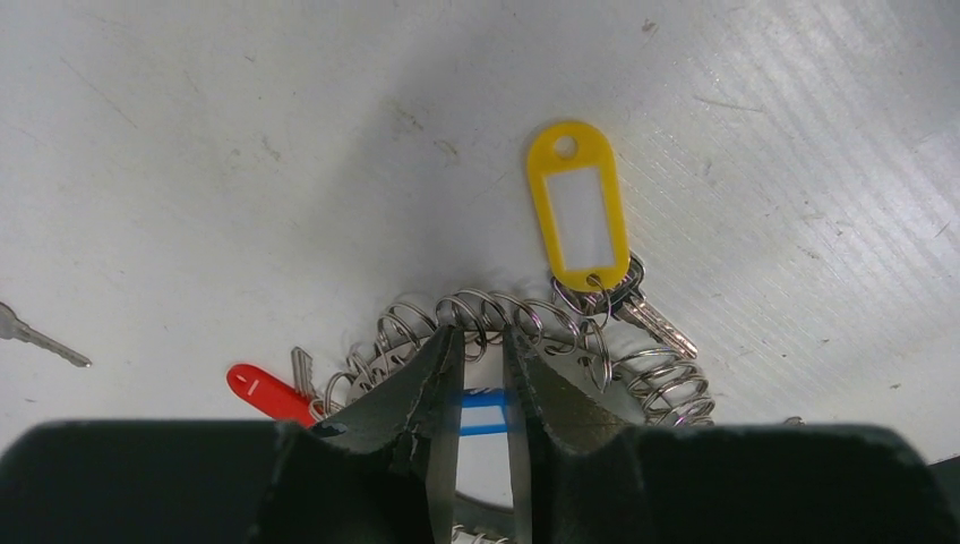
Question: lateral offset of the bare silver key near <28, 334> from the gripper fingers? Tell me briefly.
Answer: Something like 20.0cm to the left.

Question: After going 2cm forward, am I still short of the bare silver key near <28, 334>? Reply YES or NO.
Answer: YES

Question: Along the gripper's pointing direction, how far is the fingertip plane from the yellow tag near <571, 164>? Tell me briefly.
Answer: 1.9cm in the pointing direction.

Question: From the jaws, how far left or right is the yellow tag? Tell me briefly.
Answer: Roughly 2.3cm to the right.

